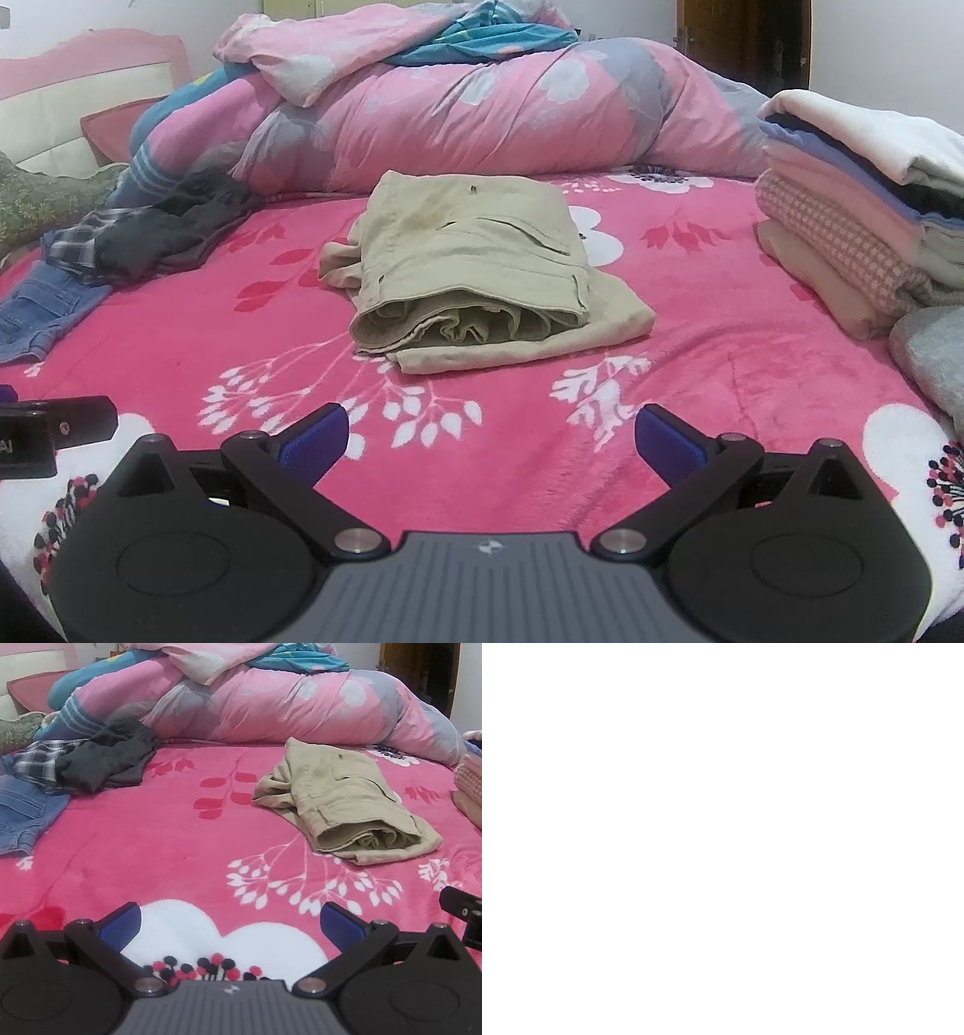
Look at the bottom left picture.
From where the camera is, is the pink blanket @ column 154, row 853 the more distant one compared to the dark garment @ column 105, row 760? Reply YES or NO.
NO

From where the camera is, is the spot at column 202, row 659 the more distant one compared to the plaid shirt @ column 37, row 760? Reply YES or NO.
YES

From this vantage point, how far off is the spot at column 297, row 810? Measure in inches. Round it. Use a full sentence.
The spot at column 297, row 810 appears at a camera distance of 17 inches.

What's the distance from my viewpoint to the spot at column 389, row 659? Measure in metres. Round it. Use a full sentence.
Relative to the camera, the spot at column 389, row 659 sits at a depth of 1.58 metres.

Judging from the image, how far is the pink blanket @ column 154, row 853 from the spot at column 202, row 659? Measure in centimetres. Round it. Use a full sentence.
The spot at column 202, row 659 lies at a distance from the pink blanket @ column 154, row 853 of about 52 centimetres.

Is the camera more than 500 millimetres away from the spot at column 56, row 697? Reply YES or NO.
YES

